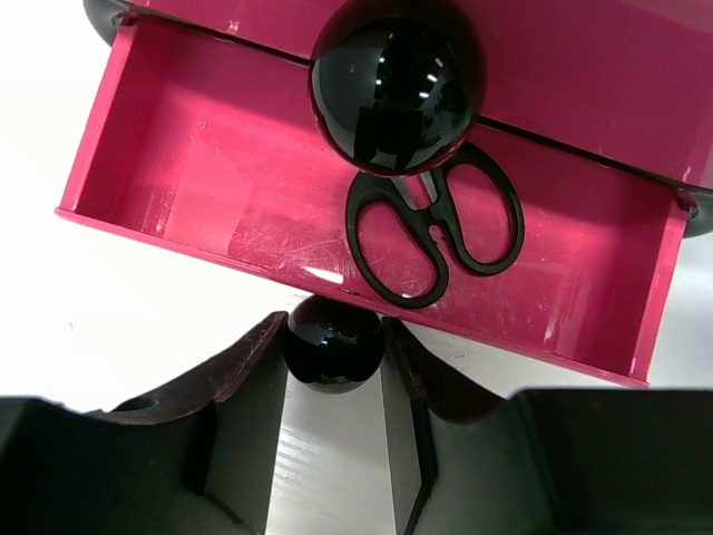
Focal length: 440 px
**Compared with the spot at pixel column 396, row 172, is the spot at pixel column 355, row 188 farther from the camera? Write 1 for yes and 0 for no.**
1

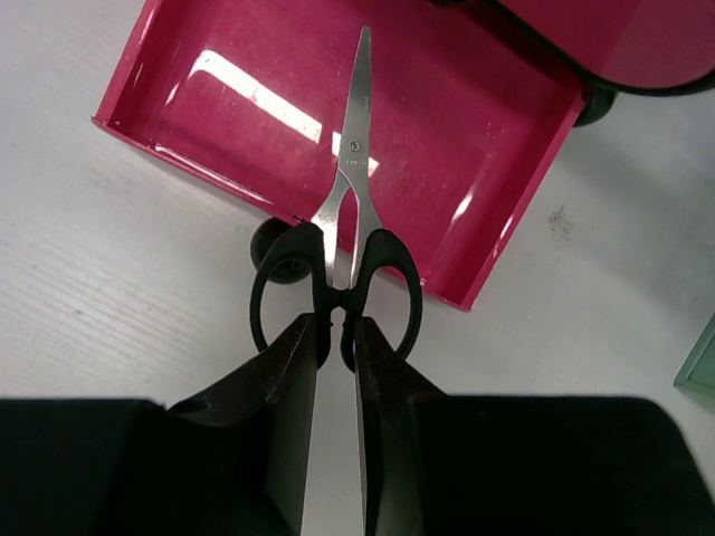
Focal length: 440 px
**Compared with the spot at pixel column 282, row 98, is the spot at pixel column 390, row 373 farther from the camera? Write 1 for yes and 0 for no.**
0

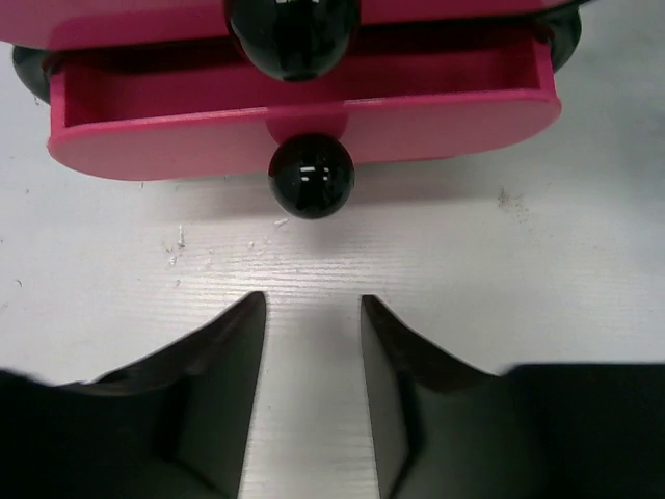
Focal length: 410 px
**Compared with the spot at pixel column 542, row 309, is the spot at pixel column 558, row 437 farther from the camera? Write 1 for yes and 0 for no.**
0

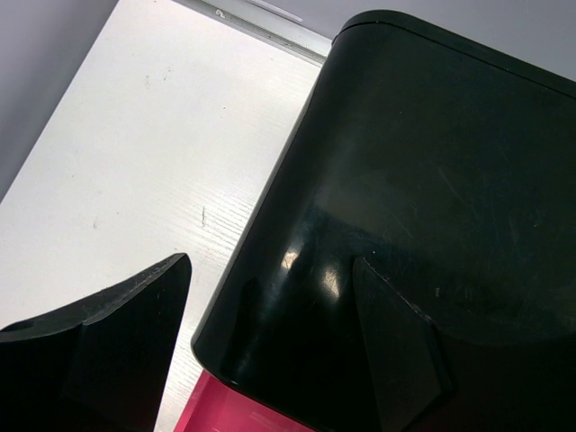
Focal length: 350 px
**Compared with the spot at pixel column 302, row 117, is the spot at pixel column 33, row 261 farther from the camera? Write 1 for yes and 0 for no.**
1

